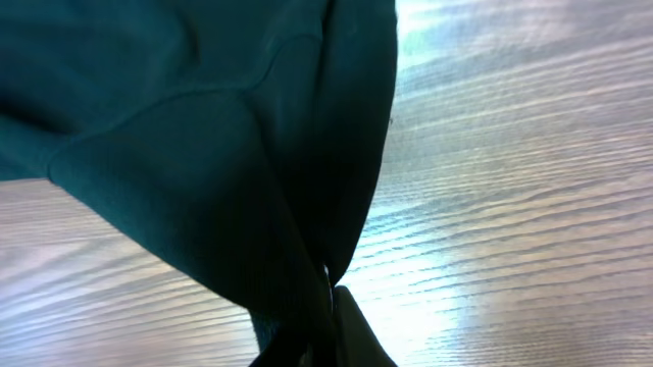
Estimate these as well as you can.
Query: Which one is deeper in the image, point (501, 174) or point (155, 269)?
Result: point (155, 269)
Query: What distance separates point (193, 149) from the camera?
Result: approx. 24.1 centimetres
Query: I'd like the distance from the camera to point (43, 45).
Result: approx. 22.8 centimetres
Query: How far from point (501, 174) is point (155, 269)?
Result: approx. 26.3 centimetres
Query: please estimate depth for point (463, 48)
Result: approx. 20.2 centimetres
Query: what is distance between point (214, 342) and point (43, 45)
Result: approx. 25.3 centimetres
Query: What distance separates point (214, 342) from the camera?
Result: approx. 27.0 centimetres
